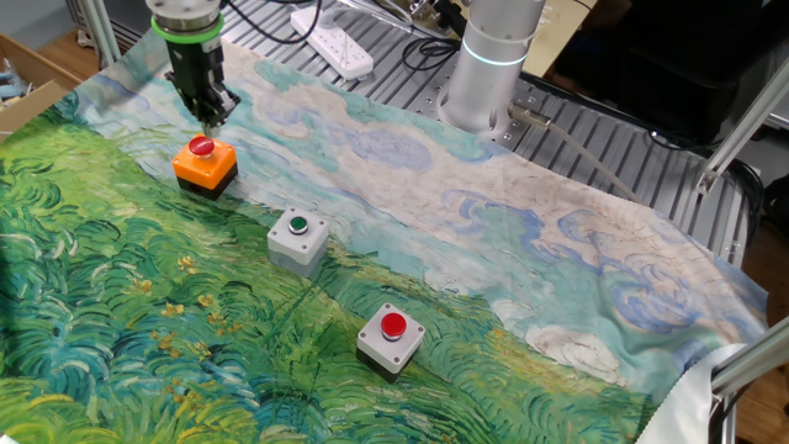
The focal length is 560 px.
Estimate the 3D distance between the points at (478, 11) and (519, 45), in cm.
9.4
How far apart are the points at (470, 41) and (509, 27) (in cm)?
8.7
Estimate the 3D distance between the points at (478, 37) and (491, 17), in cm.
4.8
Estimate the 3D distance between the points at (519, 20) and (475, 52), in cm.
10.3
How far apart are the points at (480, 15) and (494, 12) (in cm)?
3.3
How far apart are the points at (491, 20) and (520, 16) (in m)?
0.050
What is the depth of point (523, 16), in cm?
94.5
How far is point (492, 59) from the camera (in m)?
1.015
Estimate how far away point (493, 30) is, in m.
0.971
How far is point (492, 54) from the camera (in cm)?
100.8
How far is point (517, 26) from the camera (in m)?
0.959
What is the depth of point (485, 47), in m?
1.003
